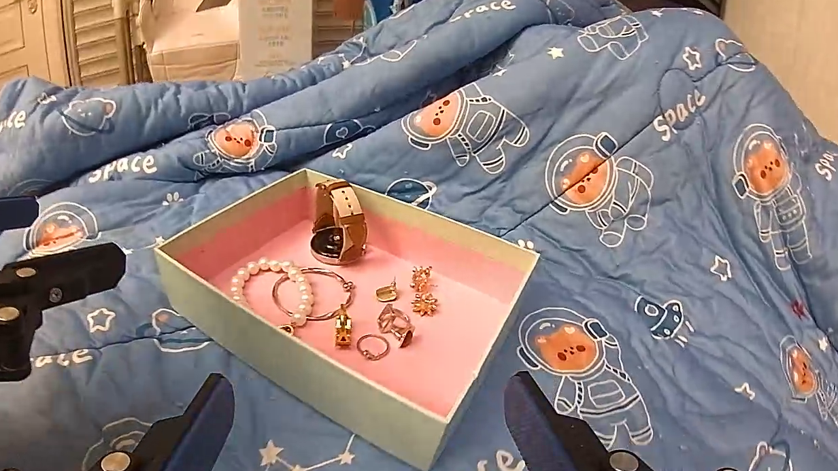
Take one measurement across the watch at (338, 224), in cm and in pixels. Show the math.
True size ≈ 6.2 cm
Endpoints: (338, 181), (338, 264)
Apparent size = 264 - 181 = 83 px
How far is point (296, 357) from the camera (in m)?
0.193
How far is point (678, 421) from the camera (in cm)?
20.0
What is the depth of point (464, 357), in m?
0.249
